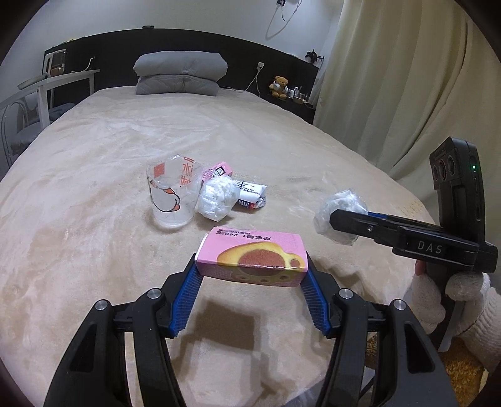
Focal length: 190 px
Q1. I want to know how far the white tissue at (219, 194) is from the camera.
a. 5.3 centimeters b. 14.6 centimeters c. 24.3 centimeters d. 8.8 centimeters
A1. c.

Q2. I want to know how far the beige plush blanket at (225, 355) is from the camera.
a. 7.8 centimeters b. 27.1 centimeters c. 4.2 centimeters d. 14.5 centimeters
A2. d.

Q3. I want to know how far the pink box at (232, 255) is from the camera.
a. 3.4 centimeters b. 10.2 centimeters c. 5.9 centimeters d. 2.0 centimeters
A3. b.

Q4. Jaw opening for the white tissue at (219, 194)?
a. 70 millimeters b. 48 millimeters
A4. b.

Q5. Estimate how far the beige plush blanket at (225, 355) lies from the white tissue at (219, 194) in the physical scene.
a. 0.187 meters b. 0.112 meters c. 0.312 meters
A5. a.

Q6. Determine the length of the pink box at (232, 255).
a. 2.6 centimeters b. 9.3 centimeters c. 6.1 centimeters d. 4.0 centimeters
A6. c.

